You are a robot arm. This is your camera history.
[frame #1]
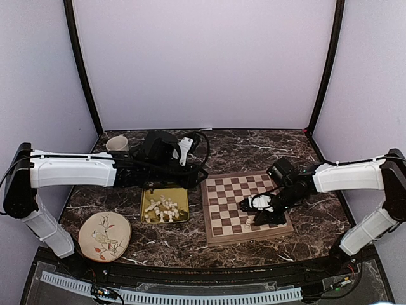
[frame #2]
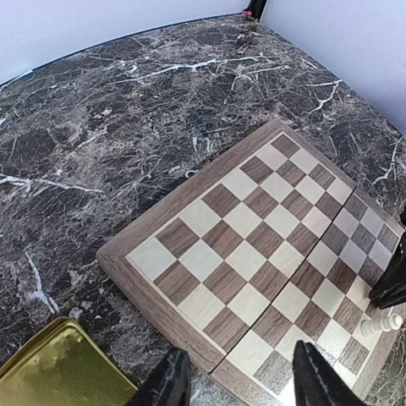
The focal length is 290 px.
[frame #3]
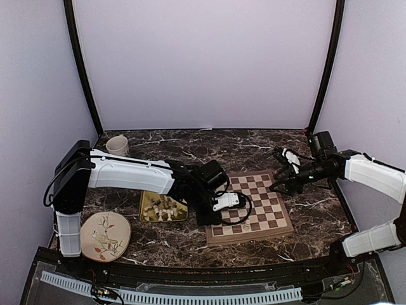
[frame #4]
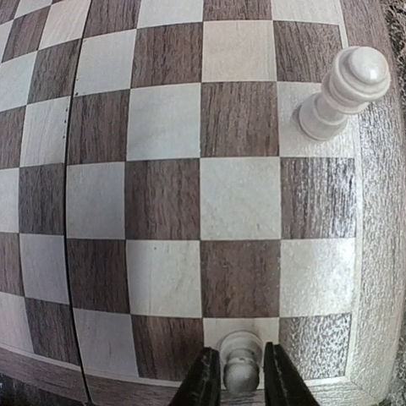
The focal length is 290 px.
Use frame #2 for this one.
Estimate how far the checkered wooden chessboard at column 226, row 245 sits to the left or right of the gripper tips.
Something like 0.012 m to the left.

